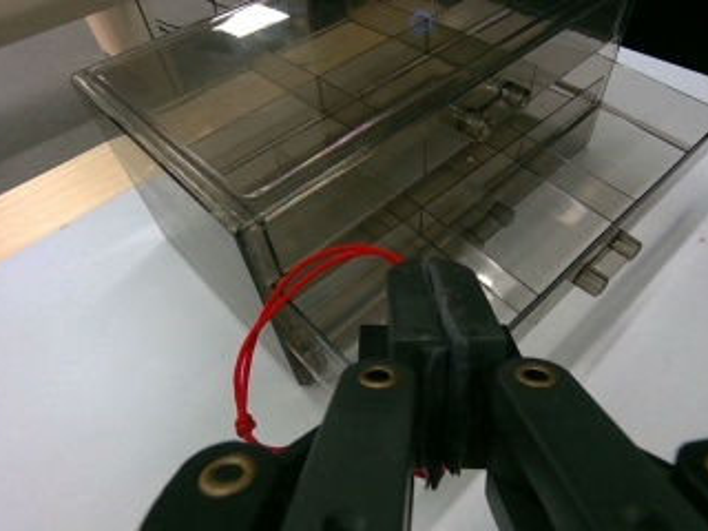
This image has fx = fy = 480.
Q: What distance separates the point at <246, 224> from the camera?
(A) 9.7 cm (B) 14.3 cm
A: B
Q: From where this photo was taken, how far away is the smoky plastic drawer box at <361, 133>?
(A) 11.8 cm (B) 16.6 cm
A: B
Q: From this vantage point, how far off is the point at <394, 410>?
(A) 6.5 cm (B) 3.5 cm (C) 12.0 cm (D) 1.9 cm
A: A
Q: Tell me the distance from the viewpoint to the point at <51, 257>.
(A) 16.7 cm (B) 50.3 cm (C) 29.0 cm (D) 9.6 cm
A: C
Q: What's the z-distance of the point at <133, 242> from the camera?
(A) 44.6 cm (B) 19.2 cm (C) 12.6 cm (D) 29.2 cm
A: D
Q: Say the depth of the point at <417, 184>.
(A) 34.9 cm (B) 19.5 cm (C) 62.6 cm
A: B
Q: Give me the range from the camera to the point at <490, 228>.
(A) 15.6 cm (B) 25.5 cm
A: B
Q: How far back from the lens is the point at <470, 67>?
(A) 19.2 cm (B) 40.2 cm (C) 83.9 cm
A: A
